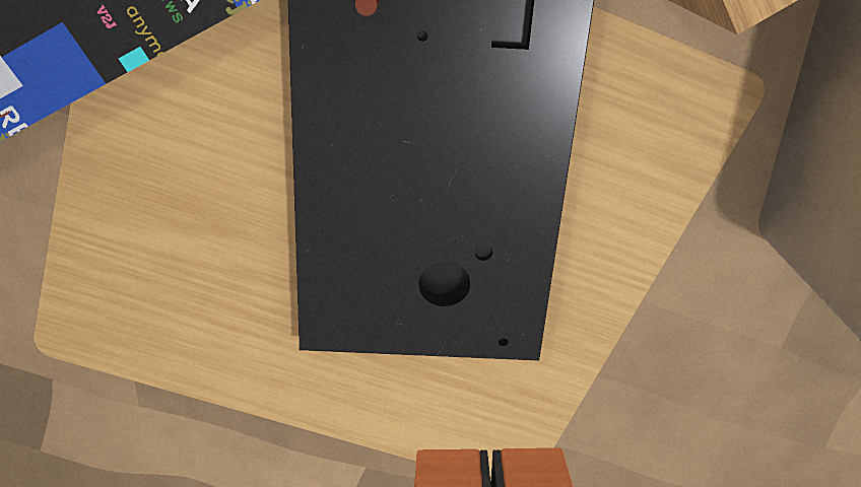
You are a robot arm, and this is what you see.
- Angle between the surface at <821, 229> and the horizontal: 90°
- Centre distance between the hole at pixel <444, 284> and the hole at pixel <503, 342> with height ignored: 2 inches
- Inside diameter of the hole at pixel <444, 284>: 1 inch
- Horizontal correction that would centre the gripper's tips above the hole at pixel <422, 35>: 1 inch
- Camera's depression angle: 63°
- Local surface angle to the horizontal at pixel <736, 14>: 1°
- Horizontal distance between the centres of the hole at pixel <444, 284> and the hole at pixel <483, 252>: 1 inch
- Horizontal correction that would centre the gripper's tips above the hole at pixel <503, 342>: 5 inches
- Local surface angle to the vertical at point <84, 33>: 90°
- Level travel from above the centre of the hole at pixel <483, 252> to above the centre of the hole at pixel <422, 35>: 4 inches
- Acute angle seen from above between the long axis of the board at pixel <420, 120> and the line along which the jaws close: 86°
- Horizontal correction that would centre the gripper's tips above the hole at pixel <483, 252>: 3 inches
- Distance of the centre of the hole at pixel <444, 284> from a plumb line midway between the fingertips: 4 inches
